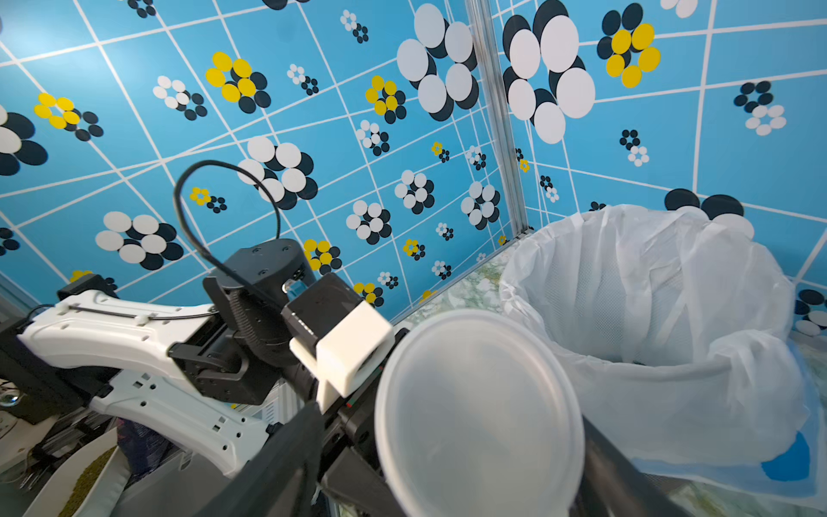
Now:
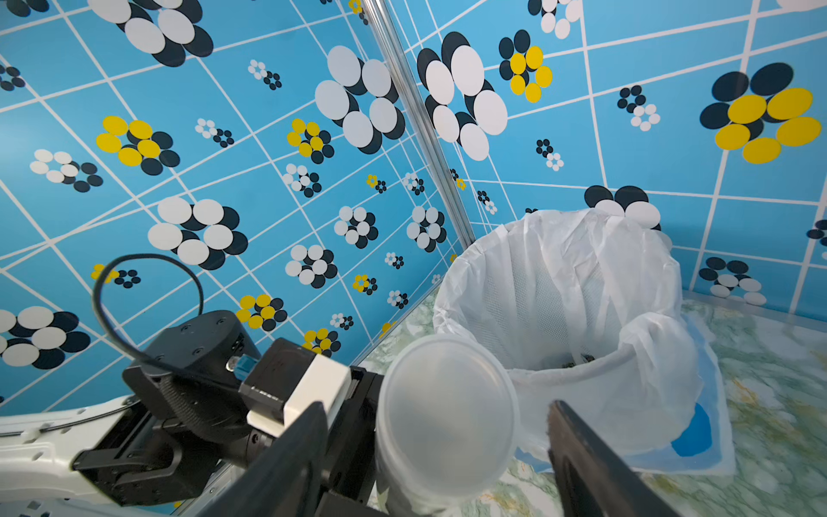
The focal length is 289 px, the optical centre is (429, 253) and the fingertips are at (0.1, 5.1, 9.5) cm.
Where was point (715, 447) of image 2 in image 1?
[811, 479]
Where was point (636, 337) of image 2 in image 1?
[735, 351]
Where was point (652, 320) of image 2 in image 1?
[756, 338]
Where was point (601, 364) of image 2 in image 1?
[688, 370]
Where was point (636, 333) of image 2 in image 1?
[735, 347]
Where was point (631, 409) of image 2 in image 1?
[710, 422]
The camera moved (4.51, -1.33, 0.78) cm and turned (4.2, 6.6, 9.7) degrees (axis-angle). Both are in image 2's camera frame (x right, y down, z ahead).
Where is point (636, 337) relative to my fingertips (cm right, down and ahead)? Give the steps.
Match in image 1: (735, 351)
Lens distortion: small
With the camera's turn undone = (735, 351) rotated by (-4.2, -6.6, -9.7) degrees = (689, 317)
Shift in x = 689 - 636 = 53 px
Pixels from centre = 689 - 429 = 260 px
Depth = (focal length * move right - pixels from centre * move ahead) / shift = (289 * 4.51 - 260 * 0.78) / 53 = (1303.39 - 202.8) / 53 = 1100.59 / 53 = 20.8 cm
Right of the camera ~ 14.9 cm
Down from the camera ~ 5.7 cm
From the fingertips = (right, down, depth) - fingertips = (14.9, 5.7, 20.8) - (0.1, 5.1, 9.5) = (14.8, 0.6, 11.3) cm
Between the fingers? no
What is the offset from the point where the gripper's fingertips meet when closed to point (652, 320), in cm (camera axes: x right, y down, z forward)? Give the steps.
Match in image 1: (756, 338)
Lens distortion: small
With the camera's turn undone = (756, 338) rotated by (-4.2, -6.6, -9.7) degrees = (703, 302)
Shift in x = 703 - 652 = 51 px
Pixels from centre = 703 - 429 = 274 px
Depth = (focal length * move right - pixels from centre * move ahead) / shift = (289 * 4.51 - 274 * 0.78) / 51 = (1303.39 - 213.72) / 51 = 1089.67 / 51 = 21.4 cm
Right of the camera ~ 16.5 cm
Down from the camera ~ 4.7 cm
From the fingertips = (right, down, depth) - fingertips = (16.5, 4.7, 21.4) - (0.1, 5.1, 9.5) = (16.4, -0.4, 11.9) cm
Between the fingers? no
